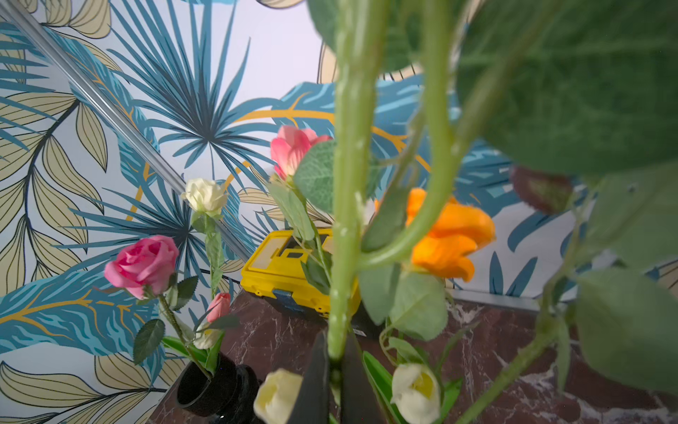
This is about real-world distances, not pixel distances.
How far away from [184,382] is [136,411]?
1.600ft

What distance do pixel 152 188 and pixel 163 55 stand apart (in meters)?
0.436

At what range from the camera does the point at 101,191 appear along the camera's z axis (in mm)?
677

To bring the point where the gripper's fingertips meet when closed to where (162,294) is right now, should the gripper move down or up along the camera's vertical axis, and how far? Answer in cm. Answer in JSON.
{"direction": "down", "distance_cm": 4.2}

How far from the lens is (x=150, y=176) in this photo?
0.770 m

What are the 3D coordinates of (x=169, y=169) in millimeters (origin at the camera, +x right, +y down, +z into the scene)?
(-544, -120, 790)

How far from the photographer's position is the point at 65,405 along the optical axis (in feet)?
1.981

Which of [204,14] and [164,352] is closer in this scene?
[204,14]

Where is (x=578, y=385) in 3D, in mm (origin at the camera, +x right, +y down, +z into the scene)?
(336, 226, 326)

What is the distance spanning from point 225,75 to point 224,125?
0.119 metres

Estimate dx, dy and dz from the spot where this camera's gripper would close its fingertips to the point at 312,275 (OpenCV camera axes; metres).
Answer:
(-0.023, 0.016, 0.158)

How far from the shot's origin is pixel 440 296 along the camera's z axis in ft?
0.454

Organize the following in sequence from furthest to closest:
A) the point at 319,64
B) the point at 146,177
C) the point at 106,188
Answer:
1. the point at 146,177
2. the point at 106,188
3. the point at 319,64

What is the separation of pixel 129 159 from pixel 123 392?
639mm

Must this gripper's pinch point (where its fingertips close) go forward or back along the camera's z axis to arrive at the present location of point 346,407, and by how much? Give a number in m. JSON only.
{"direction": "back", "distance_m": 0.033}

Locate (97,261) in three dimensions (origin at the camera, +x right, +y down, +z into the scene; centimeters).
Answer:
(-65.7, 13.9, 66.2)

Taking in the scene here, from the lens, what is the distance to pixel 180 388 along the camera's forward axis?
0.430 metres

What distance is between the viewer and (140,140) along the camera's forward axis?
2.413ft

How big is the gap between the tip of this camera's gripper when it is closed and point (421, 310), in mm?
78

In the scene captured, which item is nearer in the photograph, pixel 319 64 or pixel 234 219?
pixel 319 64

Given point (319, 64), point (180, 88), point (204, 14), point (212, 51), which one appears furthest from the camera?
point (180, 88)

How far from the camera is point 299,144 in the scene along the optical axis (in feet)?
0.811

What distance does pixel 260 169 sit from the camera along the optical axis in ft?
1.929

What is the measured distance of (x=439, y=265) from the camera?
142 millimetres

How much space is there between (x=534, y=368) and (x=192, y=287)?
1.658 ft

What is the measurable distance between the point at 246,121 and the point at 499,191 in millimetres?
478

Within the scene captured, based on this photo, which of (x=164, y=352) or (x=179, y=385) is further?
(x=164, y=352)
